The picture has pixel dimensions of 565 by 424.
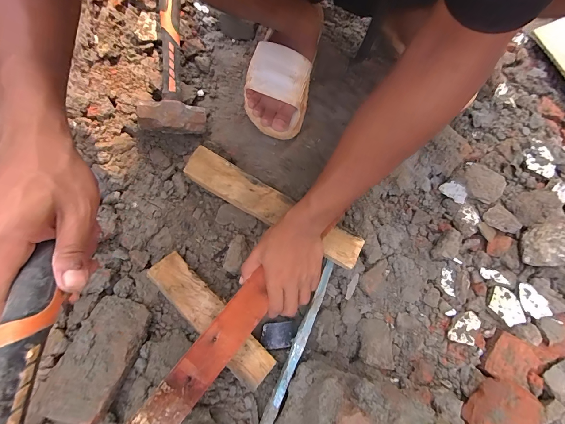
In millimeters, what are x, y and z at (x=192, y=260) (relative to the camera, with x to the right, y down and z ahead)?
(-161, 87, 523)

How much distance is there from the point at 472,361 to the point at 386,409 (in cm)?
23.4

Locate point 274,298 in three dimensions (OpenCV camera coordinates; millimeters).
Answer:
(-11, 121, 407)

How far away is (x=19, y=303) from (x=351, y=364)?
50.6cm

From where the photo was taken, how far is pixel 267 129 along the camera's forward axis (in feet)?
1.726

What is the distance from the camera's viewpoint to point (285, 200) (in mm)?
499

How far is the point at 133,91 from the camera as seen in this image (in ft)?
1.713

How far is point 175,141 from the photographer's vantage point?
0.540 metres

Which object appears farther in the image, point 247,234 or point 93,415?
point 247,234

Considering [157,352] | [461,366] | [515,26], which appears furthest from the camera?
[461,366]

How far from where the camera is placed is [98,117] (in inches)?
19.41

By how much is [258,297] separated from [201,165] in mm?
241

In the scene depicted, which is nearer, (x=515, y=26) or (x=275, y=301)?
(x=515, y=26)

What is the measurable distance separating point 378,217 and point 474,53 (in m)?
0.340

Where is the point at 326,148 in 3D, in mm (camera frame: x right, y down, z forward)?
(85, -123, 565)

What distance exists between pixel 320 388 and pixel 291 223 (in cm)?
23.0

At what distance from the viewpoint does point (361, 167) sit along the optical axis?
33.4cm

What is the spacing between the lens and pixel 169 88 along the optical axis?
500 mm

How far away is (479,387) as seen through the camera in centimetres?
47.1

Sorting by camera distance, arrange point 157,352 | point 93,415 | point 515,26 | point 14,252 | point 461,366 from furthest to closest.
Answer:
point 461,366, point 157,352, point 93,415, point 515,26, point 14,252

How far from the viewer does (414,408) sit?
15.54 inches

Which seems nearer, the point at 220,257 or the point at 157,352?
the point at 157,352

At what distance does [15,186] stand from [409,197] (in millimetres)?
575
